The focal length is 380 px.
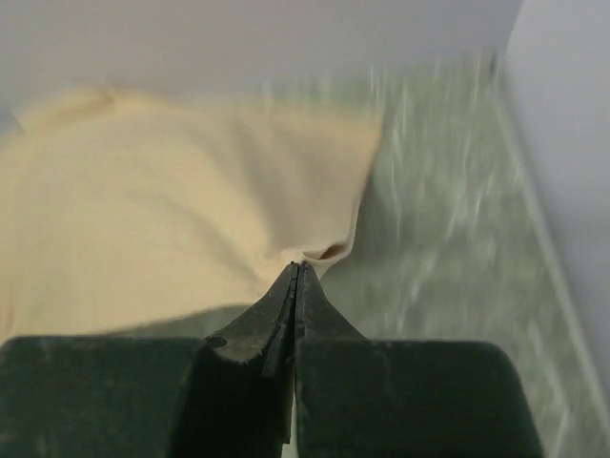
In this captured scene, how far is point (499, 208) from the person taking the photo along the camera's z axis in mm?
482

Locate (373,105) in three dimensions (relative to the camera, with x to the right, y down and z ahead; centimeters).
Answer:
(9.4, -18.8, 57.9)

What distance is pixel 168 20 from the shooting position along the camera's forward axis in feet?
1.584

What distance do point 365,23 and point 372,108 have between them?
0.395 ft

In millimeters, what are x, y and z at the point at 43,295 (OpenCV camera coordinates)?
(-331, 84, 455)

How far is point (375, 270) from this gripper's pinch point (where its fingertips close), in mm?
333

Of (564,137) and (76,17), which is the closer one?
(564,137)

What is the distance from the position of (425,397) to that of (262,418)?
0.128 feet

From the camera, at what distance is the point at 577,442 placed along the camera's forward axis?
368mm

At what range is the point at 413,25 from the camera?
1.665ft

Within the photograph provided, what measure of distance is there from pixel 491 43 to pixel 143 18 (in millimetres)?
483

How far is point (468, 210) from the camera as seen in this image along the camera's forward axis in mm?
486

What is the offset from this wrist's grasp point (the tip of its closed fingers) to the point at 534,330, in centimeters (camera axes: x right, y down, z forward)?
(25.4, 9.7, 26.7)

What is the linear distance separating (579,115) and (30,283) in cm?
67.5

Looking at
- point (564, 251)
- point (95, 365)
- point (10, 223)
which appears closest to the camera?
point (95, 365)

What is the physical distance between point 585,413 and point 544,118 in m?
0.339

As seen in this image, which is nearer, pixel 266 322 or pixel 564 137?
pixel 266 322

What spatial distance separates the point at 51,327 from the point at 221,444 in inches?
19.60

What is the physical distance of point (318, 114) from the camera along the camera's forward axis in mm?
583

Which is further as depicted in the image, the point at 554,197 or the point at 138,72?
the point at 138,72

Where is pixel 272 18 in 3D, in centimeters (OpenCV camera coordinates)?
(-5.3, -27.4, 48.9)

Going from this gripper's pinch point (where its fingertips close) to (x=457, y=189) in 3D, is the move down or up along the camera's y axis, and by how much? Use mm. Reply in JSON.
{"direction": "up", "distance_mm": 69}

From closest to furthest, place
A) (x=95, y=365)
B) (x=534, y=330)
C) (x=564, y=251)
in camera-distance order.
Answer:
(x=95, y=365)
(x=534, y=330)
(x=564, y=251)

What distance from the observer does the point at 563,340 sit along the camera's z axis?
408 mm

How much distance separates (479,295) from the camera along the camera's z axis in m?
0.440

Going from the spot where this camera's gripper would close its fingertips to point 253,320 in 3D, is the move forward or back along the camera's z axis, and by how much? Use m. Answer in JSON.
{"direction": "back", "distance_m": 0.059}

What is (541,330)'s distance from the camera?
41.5 centimetres
